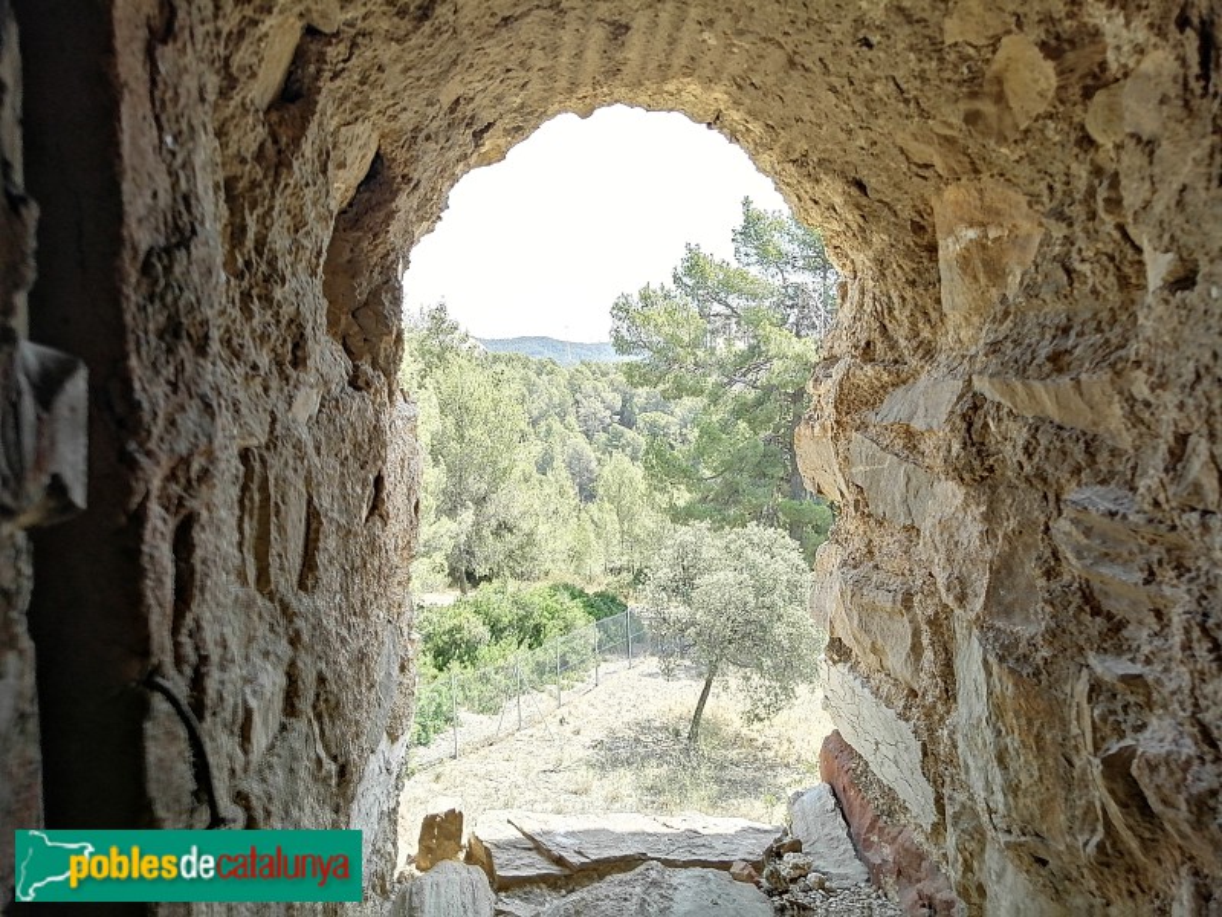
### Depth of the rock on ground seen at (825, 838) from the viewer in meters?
Approximately 1.74 meters

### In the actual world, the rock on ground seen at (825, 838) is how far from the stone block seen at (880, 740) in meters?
Approximately 0.31 meters

